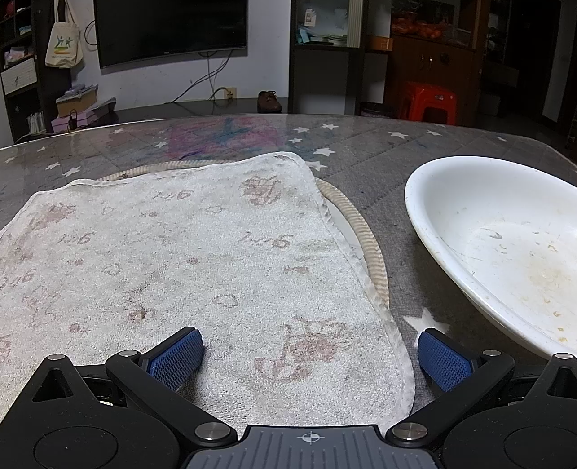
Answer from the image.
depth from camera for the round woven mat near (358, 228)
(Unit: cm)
Looks like 23.0 centimetres.
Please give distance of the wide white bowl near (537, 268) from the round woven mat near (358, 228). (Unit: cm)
They're about 13.4 centimetres apart.
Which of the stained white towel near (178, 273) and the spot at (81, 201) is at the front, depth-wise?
The stained white towel near (178, 273).
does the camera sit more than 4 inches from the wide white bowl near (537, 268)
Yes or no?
yes
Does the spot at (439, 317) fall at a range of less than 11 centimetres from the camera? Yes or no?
no
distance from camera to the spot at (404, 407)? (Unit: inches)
4.6 inches, roughly.
